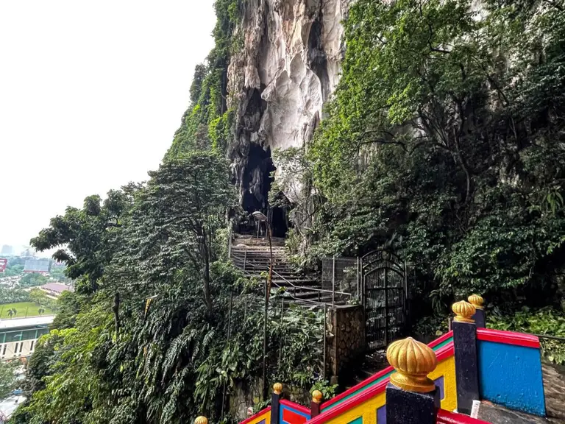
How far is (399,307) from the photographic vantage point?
571 cm

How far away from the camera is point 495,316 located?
5137 mm

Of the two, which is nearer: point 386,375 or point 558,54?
point 386,375

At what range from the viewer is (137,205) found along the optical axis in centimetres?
761

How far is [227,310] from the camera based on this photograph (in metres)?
6.70

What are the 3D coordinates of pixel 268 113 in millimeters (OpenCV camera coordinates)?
(-852, -5836, 15906)

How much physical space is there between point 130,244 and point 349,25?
8353 millimetres

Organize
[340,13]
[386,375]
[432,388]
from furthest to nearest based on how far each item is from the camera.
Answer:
[340,13] → [386,375] → [432,388]

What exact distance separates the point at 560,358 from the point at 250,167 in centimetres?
1749

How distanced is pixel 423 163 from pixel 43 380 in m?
16.5

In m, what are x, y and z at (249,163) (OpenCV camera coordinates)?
(-2.33, -3.48, 19.02)

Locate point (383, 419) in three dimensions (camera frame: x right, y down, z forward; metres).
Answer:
(0.73, 1.49, 1.93)

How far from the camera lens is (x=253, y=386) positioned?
17.0ft

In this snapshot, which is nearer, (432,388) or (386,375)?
(432,388)

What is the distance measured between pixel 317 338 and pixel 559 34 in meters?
7.30

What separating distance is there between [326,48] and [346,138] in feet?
21.0

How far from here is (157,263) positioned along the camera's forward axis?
7.21 meters

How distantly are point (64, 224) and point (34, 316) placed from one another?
57.9 meters

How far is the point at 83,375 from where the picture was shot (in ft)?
26.5

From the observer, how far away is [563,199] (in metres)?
4.87

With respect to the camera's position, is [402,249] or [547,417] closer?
[547,417]

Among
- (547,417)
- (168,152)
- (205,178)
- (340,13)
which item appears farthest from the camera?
(168,152)

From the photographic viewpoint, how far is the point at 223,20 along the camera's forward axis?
1870 centimetres
